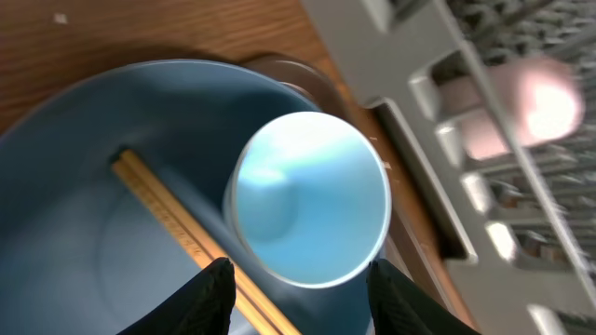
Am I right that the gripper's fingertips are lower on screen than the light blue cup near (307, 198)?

Yes.

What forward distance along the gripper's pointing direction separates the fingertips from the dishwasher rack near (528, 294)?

The dishwasher rack near (528, 294) is 8.2 cm ahead.

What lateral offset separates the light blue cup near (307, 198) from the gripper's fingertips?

That's 0.6 cm to the right.

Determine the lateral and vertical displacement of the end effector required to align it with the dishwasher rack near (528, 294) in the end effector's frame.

You'd go 16.4 cm to the right and 10.4 cm down.

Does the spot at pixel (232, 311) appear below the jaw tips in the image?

Yes.

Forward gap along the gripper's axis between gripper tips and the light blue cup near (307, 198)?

That'd be 9.9 cm.

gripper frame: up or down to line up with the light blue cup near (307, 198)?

For pointing at the light blue cup near (307, 198), the required vertical shift in the gripper's frame is down.

